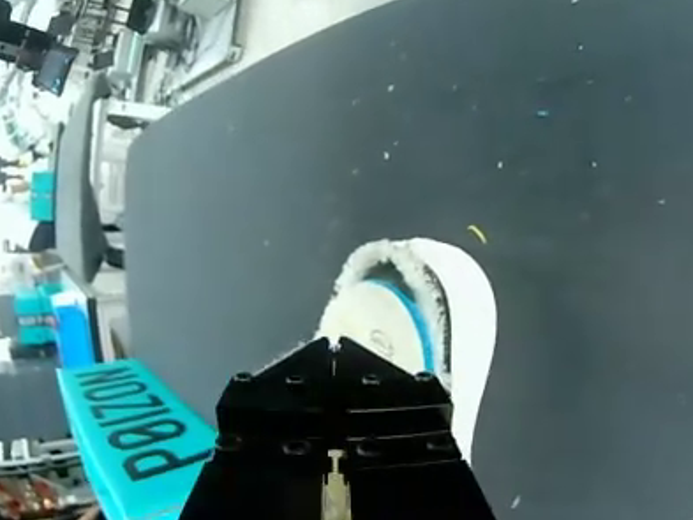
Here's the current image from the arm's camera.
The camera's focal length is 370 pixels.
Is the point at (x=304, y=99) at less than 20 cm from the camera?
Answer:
no
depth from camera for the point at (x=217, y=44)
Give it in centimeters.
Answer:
154 cm
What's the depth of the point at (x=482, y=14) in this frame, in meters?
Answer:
0.17 m
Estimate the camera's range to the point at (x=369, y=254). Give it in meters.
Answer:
0.17 m
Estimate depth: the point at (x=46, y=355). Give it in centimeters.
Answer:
130 cm
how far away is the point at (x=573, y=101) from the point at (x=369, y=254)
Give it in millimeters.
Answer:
126 mm
